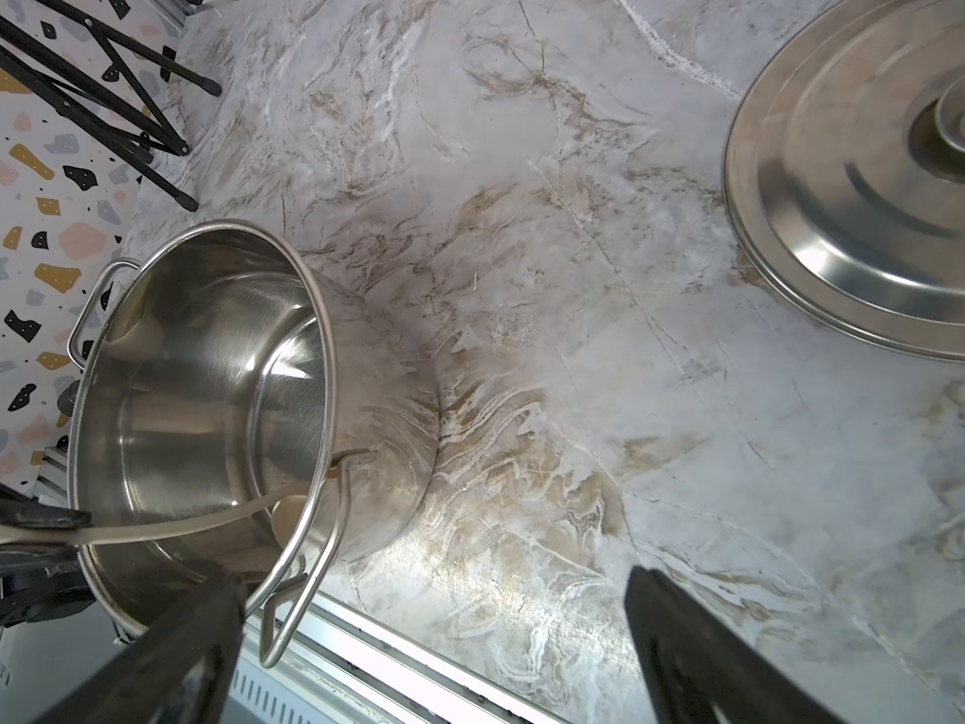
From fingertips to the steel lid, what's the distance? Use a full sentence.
Distance from the claw tips to the steel lid is estimated at 363 millimeters.
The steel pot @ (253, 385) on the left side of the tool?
yes
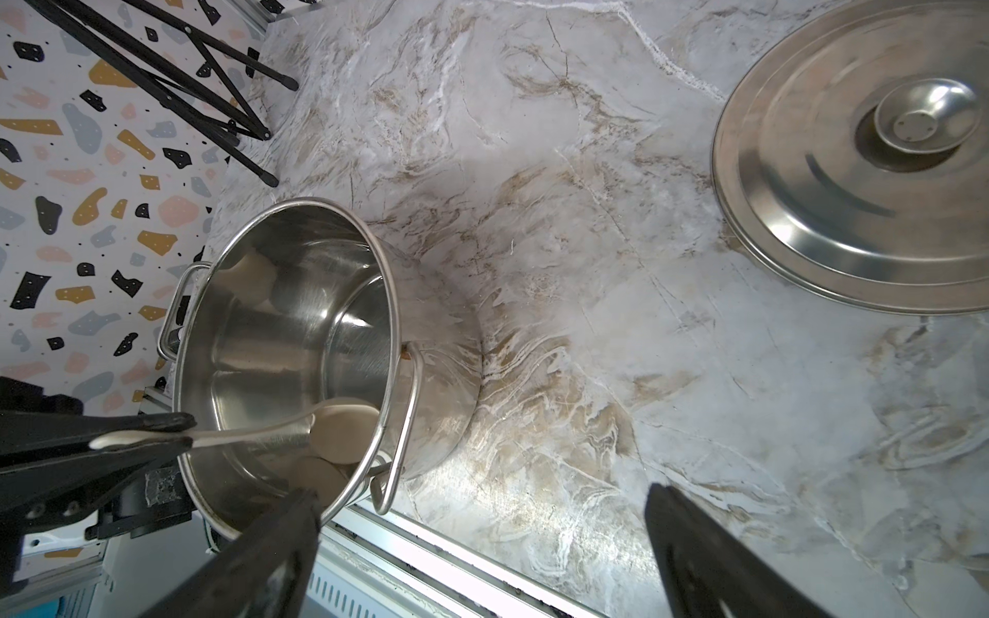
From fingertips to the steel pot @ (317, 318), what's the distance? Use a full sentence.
Distance from the claw tips to the steel pot is estimated at 422 millimeters.
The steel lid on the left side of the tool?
no
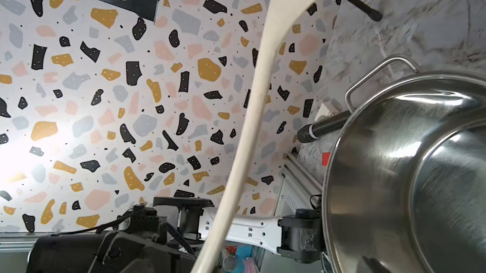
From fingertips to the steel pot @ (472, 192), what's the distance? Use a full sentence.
Distance from the claw tips to the steel pot is estimated at 380 millimeters.
